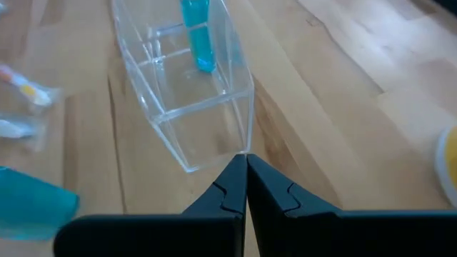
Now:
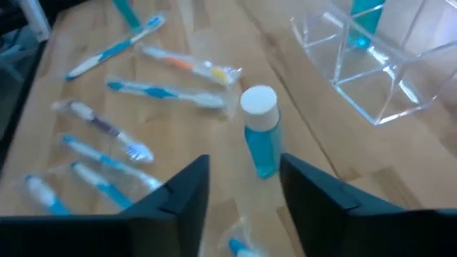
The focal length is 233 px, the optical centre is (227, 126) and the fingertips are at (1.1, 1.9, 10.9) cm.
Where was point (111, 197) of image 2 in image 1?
out of view
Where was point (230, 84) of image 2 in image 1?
[44, 107]
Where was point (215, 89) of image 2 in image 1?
[24, 112]
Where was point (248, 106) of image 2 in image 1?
out of view
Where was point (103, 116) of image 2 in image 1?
out of view
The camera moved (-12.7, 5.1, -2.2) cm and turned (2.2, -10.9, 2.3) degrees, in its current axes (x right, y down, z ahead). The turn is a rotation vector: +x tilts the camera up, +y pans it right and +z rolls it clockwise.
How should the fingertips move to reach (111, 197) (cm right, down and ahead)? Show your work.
Same point in image 1: out of view, so can't triangulate
Depth ≈ 22.5 cm
Right of the camera ≈ -11.3 cm
Down from the camera ≈ 7.0 cm
From the fingertips = (right, down, depth) − fingertips = (-11.3, 7.0, 22.5) − (1.1, 1.9, 10.9) = (-12.4, 5.1, 11.6) cm
Would closing now pinch that exact spot? no
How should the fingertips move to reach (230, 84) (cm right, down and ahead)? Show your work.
Same point in image 1: (44, 107)
Lens distortion: small
Corrected for the turn = (44, 107) rotated by (-2.2, 10.9, -2.3) degrees = (107, 123)
Parallax in x = 107 − 230 = -123 px
Pixels from centre = 107 − 227 = -120 px
Depth = (focal length × move right − pixels from centre × move ahead) / parallax = (233 × (-12.7) − (-120) × (-2.2)) / (-123) = (-2959.1 − 264) / (-123) = -3223.1 / (-123) = 26.2 cm
Right of the camera = (x − centre x) × depth / focal length = (230 − 227) × 26.2 / 233 = 0.3 cm
Down from the camera = (y − centre y) × depth / focal length = (84 − 126) × 26.2 / 233 = -4.7 cm
From the fingertips = (right, down, depth) − fingertips = (0.3, -4.7, 26.2) − (1.1, 1.9, 10.9) = (-0.8, -6.6, 15.3) cm
Would closing now pinch that exact spot? no
